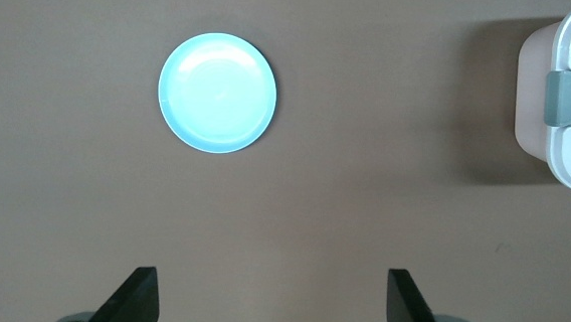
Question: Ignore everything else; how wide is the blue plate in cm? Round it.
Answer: About 18 cm

